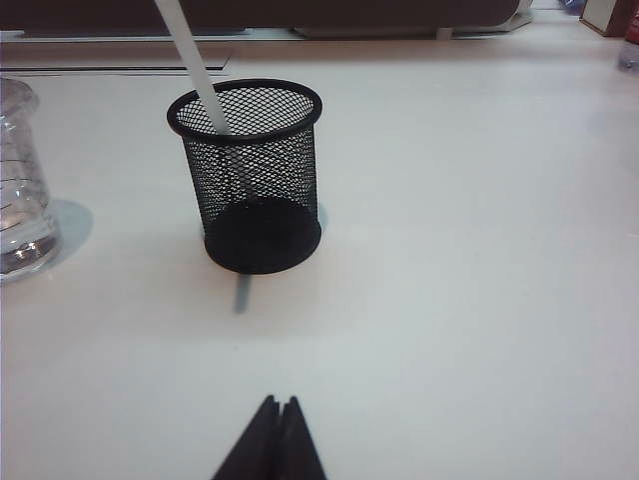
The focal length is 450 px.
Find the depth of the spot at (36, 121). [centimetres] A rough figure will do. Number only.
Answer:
49
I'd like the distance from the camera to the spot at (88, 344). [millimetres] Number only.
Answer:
258
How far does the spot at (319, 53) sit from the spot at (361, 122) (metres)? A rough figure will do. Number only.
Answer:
0.24
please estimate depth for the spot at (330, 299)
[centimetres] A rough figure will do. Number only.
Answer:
28
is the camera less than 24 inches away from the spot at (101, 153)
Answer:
Yes.
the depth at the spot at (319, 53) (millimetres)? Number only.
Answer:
667
